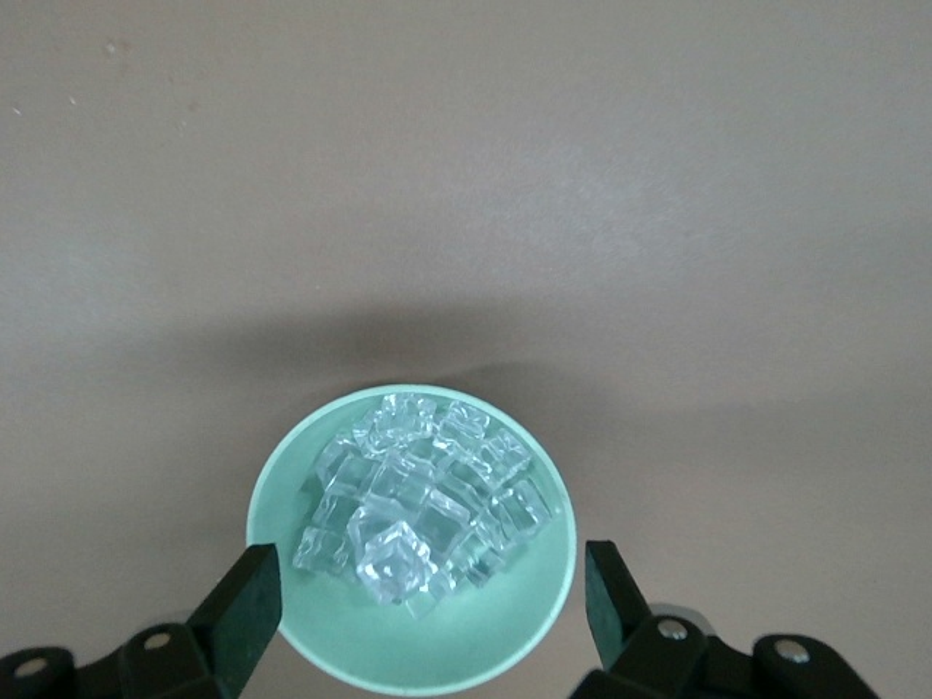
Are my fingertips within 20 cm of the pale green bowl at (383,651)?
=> yes
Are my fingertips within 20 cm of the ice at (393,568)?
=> yes
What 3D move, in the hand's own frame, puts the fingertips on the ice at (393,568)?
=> left 2.3 cm, down 4.9 cm and forward 8.6 cm
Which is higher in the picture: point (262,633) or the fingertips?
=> the fingertips
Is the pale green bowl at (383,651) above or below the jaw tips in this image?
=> below
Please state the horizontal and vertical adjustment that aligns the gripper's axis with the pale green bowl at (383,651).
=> left 2.7 cm and down 8.3 cm
